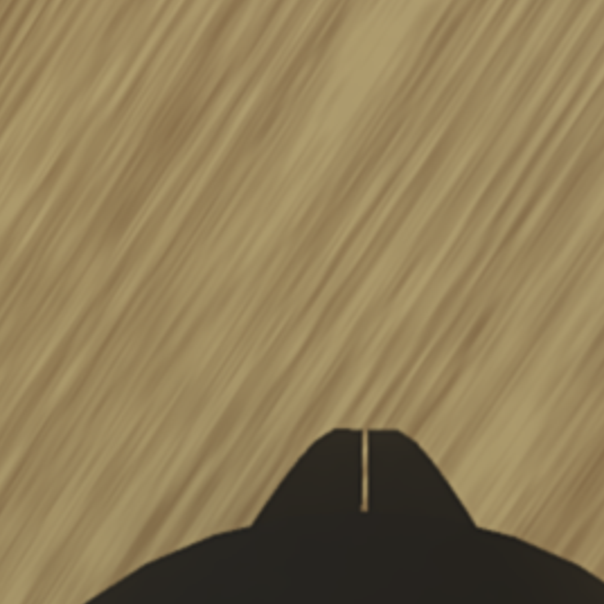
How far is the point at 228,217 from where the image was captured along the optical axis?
0.28 m

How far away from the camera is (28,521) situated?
308mm

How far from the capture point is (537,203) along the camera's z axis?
24.3 cm

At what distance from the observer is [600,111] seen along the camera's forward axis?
0.769 feet

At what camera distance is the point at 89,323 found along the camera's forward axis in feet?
0.97

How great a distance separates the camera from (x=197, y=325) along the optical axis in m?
0.28

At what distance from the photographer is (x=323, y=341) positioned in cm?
26.9
